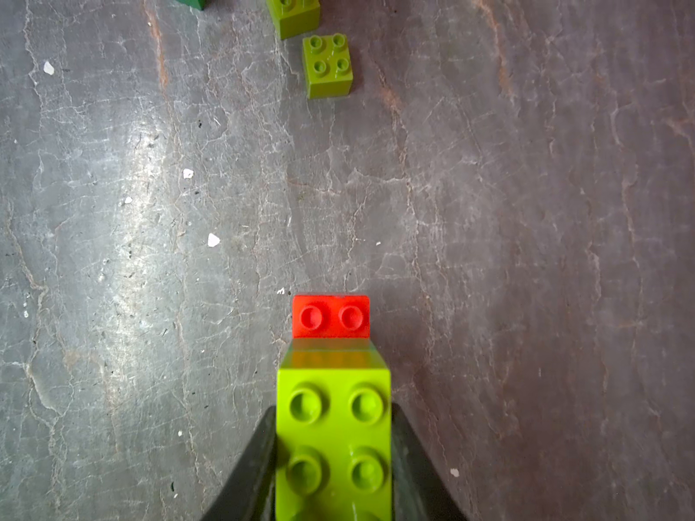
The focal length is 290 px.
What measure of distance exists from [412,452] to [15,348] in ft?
0.843

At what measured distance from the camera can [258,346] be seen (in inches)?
8.15

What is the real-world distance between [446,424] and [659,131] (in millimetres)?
300

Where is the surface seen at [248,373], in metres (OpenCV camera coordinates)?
(-0.072, 0.075, 0.205)

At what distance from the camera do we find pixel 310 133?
21.9 cm

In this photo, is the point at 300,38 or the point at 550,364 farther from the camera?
the point at 550,364

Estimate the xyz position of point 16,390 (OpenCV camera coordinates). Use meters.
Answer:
(-0.218, 0.080, 0.177)

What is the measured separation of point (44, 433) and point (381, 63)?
1.121 ft

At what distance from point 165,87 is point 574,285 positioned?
34.9 cm

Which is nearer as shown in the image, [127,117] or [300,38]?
[127,117]

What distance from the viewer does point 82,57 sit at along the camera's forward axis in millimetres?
190

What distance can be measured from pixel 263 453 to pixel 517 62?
315 millimetres

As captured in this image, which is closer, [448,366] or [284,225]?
[284,225]

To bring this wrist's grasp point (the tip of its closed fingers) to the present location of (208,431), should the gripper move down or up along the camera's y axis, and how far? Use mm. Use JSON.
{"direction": "down", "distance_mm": 62}

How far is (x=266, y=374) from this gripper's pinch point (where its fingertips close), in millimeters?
126

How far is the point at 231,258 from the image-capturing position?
205 mm

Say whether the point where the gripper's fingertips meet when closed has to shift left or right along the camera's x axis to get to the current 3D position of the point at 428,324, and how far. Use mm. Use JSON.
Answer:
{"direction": "right", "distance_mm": 68}

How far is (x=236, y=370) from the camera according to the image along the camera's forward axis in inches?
8.01

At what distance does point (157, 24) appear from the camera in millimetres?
200

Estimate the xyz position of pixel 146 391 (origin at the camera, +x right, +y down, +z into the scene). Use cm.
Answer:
(-13.8, 8.4, 19.2)

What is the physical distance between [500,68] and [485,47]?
0.066 feet

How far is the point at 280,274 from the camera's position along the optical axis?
0.211m

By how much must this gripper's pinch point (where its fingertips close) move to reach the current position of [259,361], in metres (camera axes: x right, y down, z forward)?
(-0.057, 0.019, 0.111)

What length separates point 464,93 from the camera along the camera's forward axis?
0.244 m

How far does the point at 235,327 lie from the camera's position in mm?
204
